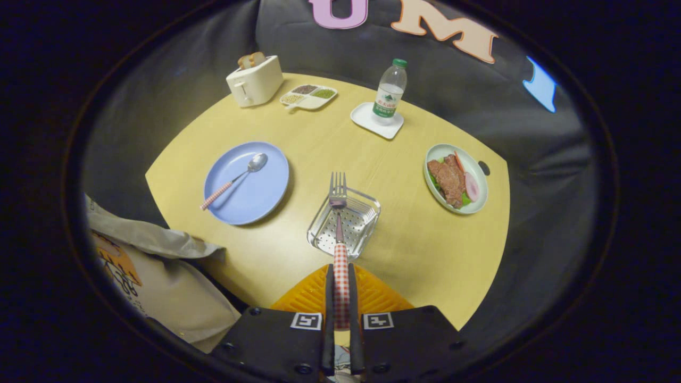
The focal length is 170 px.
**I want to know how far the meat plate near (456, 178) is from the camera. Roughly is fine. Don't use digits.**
three hundred thirty-six millimetres

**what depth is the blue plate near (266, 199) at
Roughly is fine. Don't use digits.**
three hundred twenty-eight millimetres

